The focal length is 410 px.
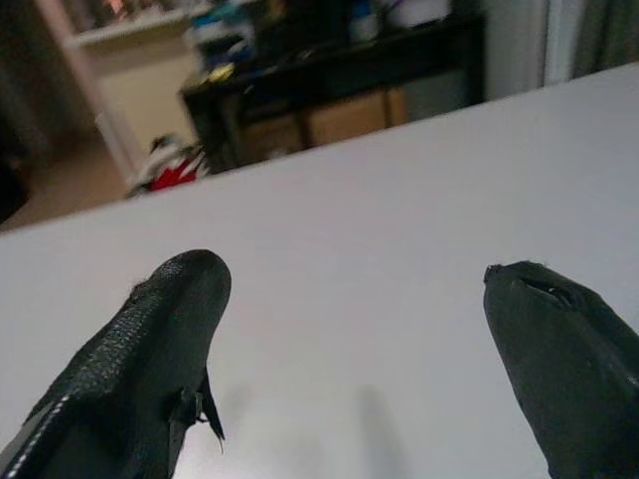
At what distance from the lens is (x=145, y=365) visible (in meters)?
0.064

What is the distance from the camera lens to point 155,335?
0.067 metres

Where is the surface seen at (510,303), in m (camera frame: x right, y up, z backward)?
(0.043, -0.014, -0.092)

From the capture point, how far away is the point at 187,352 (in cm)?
7.7

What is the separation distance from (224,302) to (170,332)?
0.032 metres

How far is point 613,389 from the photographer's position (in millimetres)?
63

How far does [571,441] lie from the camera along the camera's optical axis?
7.1cm

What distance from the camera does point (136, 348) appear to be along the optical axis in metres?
0.064

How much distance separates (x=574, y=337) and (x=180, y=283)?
71 mm

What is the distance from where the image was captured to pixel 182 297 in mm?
75

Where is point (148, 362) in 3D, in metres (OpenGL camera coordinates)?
(-0.027, -0.019, -0.064)

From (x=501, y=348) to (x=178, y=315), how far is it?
73 millimetres

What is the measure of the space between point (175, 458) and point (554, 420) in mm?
69

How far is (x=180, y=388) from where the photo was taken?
74mm

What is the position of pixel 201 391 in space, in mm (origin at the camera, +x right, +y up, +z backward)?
(-25, -32, -87)

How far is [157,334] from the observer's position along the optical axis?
0.068 meters
